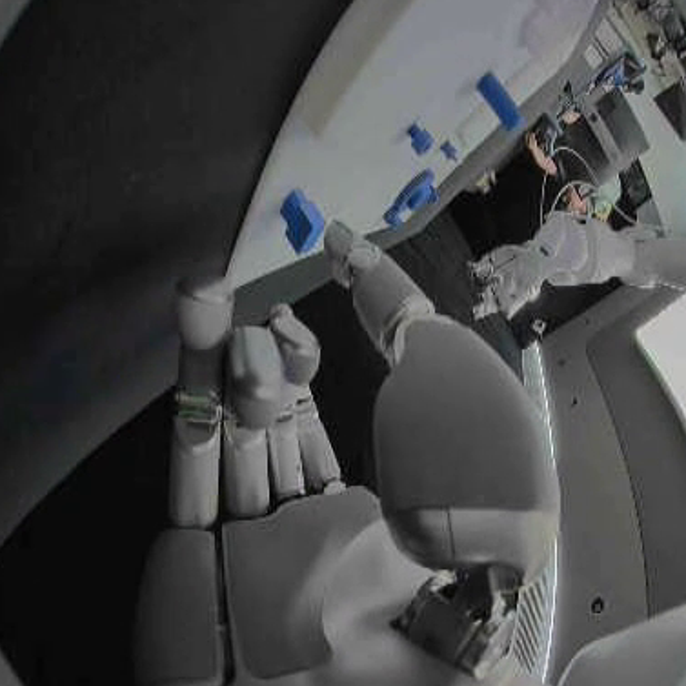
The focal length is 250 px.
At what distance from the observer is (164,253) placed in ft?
0.316

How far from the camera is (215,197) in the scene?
0.318ft

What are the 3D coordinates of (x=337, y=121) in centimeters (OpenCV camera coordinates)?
(-0.2, -7.2, 8.5)

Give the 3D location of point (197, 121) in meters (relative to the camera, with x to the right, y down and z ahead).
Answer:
(-0.050, -0.061, 0.063)

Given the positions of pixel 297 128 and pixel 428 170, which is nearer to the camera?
pixel 297 128

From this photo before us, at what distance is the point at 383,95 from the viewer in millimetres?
88

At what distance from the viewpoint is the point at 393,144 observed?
0.139 meters

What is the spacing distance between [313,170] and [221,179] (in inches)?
2.03

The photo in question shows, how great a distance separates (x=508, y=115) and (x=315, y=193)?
0.142m

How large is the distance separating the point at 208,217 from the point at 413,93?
0.373 ft

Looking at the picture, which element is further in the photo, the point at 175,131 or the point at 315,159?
the point at 315,159

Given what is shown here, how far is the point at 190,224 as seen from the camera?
0.097 metres

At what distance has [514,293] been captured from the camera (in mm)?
334

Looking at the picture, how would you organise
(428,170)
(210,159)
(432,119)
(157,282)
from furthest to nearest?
(428,170) > (432,119) > (157,282) > (210,159)

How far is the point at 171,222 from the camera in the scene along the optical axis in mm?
87

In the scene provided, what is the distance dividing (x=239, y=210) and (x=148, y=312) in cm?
7.0

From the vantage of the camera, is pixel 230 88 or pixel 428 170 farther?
pixel 428 170

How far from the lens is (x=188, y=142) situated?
0.218 ft

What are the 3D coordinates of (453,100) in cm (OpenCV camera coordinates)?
(7.6, -13.4, 12.9)

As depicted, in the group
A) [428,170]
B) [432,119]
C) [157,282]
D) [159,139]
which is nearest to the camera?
[159,139]

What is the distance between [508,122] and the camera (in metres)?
0.122
